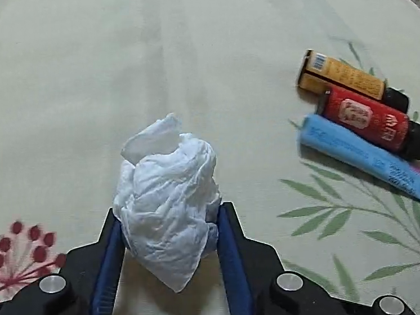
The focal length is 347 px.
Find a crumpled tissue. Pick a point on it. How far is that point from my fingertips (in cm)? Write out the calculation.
Where the fingertips would meet: at (169, 222), depth: about 13.1 cm
Crumpled tissue: at (167, 205), depth: about 9.6 cm
Forward = object depth - fingertip depth = 9.6 - 13.1 = -3.5 cm
Right of the fingertips: about 0.0 cm
Down from the fingertips: about -1.4 cm
Distance = sqrt(forward^2 + right^2 + down^2) = sqrt((-3.5)^2 + 0.0^2 + (-1.4)^2) = 3.8 cm
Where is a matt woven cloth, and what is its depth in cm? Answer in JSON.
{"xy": [108, 47], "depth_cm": 21.5}
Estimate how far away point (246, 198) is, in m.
0.15
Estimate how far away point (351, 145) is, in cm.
15.6
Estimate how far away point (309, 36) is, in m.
0.24
